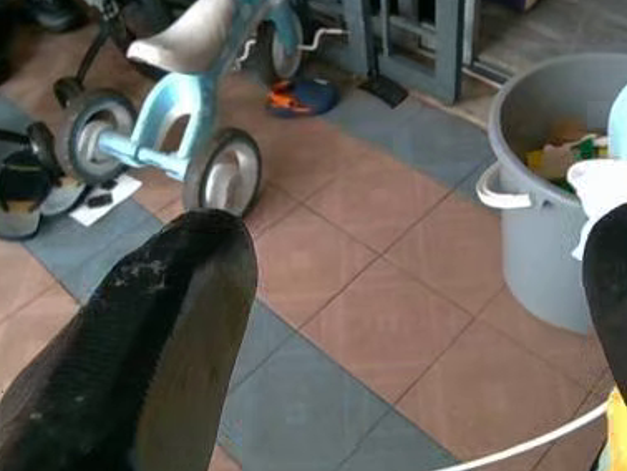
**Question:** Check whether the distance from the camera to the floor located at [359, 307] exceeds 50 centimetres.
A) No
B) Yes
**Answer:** B

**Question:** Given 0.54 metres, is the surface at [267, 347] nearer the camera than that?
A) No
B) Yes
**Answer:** A

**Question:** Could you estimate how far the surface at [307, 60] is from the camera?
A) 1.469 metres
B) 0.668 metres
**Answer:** A

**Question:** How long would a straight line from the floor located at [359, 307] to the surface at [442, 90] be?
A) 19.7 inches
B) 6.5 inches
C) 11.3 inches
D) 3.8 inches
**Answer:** A

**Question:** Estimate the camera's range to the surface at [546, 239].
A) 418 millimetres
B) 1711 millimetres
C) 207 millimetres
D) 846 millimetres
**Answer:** D

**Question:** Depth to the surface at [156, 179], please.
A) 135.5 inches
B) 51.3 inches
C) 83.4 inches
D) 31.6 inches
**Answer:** B

